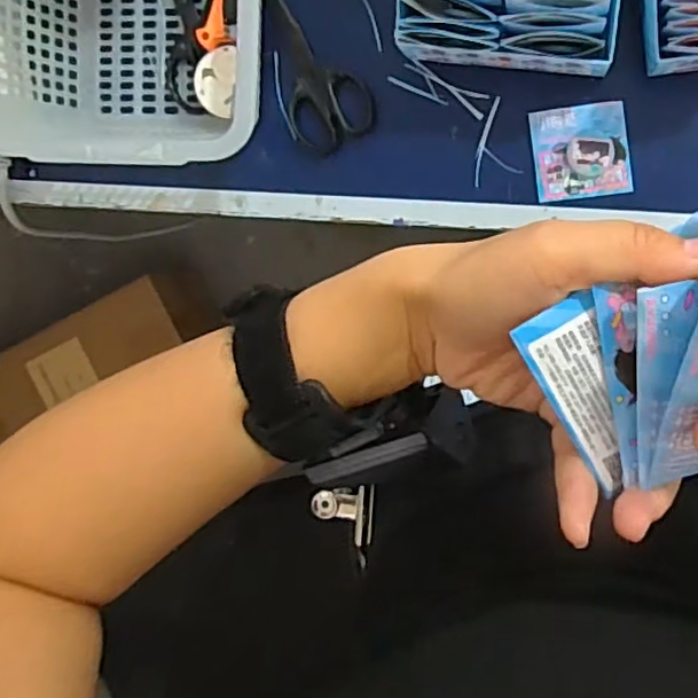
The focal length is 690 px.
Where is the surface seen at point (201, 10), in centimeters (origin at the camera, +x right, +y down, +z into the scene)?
(-10.7, -25.7, 51.9)

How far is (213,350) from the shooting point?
0.260 m

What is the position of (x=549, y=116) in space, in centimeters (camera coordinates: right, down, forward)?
(14.7, -17.0, 46.6)

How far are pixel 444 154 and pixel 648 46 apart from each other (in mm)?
168

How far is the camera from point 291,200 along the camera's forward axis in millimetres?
530

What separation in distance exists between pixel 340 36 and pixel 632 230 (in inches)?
15.21

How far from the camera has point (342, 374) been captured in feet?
0.822

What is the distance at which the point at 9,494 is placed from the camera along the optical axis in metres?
0.268

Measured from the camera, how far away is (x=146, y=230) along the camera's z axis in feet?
2.352

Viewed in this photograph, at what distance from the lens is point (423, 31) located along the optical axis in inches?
17.06

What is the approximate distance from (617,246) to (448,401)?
118 millimetres

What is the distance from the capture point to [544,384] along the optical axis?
8.14 inches

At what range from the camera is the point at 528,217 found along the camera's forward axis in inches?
19.19

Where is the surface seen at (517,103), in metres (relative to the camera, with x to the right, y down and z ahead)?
(0.124, -0.180, 0.471)

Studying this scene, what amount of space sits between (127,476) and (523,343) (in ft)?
0.469

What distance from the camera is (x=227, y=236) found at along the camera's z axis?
4.456ft

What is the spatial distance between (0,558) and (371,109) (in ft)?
1.206

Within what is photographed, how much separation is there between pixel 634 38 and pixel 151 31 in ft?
1.189
